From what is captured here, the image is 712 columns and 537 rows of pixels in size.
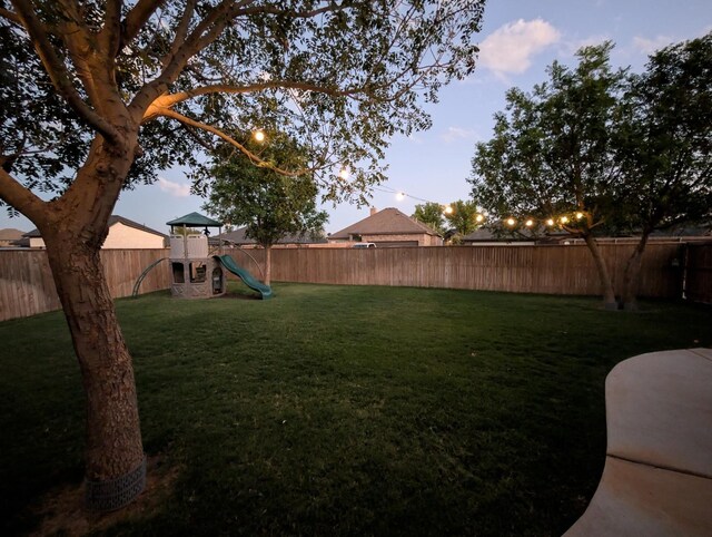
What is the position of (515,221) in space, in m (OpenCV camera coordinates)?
(5.27, -1.56, 10.05)

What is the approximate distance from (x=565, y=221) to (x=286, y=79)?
8.14 meters

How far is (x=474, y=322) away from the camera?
7.33 m

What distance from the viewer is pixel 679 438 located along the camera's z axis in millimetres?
2543

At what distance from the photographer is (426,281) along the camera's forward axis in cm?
1483

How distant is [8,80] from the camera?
143 inches

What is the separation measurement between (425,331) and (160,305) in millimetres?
8849

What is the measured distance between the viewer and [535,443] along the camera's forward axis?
8.92ft

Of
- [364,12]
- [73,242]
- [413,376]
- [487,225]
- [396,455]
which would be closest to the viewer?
[73,242]

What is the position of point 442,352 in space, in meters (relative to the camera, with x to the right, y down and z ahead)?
(1.46, 1.42, 5.14)

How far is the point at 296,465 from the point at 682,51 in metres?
11.4

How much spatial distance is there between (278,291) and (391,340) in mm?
9069

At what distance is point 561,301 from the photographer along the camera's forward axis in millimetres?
10391

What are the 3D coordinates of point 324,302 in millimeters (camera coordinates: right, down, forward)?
(-1099, 1176, 10539)

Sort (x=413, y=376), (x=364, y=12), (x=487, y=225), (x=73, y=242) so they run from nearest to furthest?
(x=73, y=242) < (x=364, y=12) < (x=413, y=376) < (x=487, y=225)

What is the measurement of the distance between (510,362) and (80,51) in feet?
18.9

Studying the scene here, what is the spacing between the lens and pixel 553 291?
12.3 m

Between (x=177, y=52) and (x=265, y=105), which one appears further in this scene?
(x=265, y=105)

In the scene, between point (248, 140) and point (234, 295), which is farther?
point (234, 295)

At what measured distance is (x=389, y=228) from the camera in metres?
33.0

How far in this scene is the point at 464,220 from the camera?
3825cm

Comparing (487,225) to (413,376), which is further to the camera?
(487,225)

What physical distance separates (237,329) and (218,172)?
138 inches
